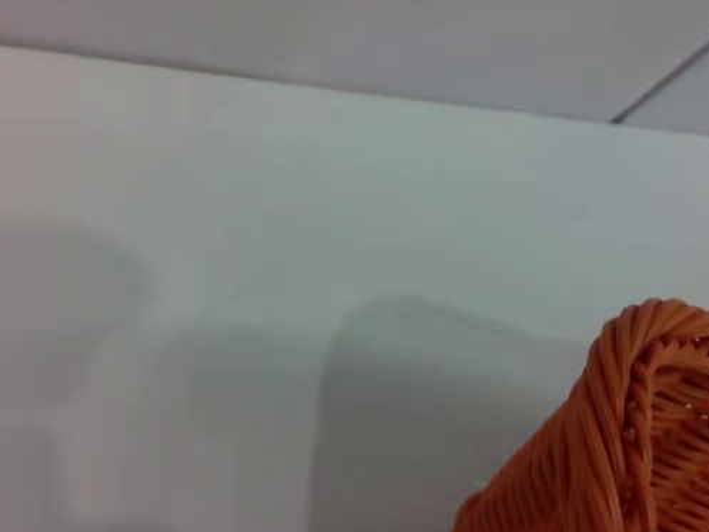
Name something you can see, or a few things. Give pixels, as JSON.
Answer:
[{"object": "basket", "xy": [654, 484]}]

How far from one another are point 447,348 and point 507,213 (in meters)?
0.07

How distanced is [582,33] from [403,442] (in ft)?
0.55

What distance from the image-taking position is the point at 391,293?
0.30 metres

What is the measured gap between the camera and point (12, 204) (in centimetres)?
25.4

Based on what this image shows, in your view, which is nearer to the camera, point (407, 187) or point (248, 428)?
point (248, 428)

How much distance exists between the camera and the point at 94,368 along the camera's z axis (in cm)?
24.3

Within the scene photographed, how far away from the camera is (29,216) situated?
0.836 ft

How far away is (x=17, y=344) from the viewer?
0.24m

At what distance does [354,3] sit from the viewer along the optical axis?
11.38 inches

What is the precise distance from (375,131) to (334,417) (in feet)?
0.38

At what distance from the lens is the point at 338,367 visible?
0.28 meters

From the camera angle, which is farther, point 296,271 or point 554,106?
point 554,106

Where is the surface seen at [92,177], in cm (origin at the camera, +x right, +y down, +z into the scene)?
(-8.1, -2.7, 26.9)

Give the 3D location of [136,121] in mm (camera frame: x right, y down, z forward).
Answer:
(-71, -47, 286)

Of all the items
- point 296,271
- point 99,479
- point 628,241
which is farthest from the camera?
point 628,241

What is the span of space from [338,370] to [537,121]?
0.16m

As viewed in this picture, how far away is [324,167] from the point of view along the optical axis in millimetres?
312
